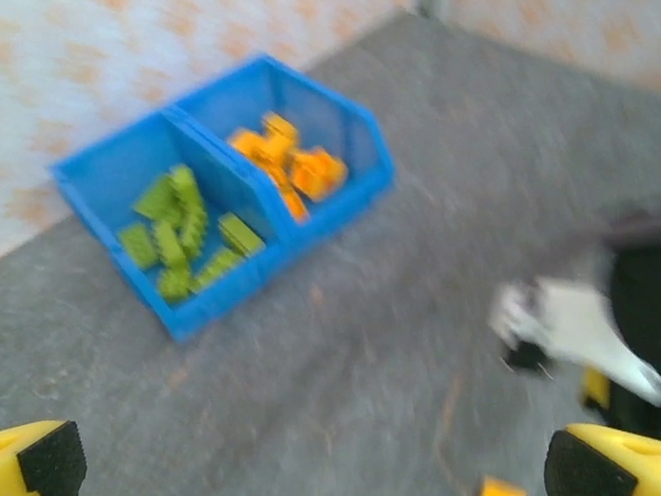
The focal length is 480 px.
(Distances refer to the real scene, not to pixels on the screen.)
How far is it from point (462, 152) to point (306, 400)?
38.9 cm

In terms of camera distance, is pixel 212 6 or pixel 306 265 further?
pixel 212 6

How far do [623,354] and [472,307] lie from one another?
0.277 metres

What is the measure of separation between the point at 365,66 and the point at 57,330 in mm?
600

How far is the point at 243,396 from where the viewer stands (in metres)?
0.449

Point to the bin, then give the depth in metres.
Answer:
(109, 173), 0.559 metres

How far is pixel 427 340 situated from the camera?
475 millimetres

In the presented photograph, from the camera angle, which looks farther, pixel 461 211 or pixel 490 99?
pixel 490 99

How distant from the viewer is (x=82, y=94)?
1.912ft

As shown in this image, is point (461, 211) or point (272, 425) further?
point (461, 211)

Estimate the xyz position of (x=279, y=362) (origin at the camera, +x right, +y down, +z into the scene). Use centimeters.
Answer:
(-5.0, 11.4, 46.9)

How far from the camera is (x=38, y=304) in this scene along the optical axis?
53.5cm

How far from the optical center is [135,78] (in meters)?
0.621

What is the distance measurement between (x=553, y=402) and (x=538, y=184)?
28.1 centimetres

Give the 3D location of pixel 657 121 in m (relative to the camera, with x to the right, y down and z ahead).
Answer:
(0.433, -0.167, 0.657)

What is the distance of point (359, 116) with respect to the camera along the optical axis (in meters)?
0.529

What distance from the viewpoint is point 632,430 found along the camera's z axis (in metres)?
0.221

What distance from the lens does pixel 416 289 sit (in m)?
0.514
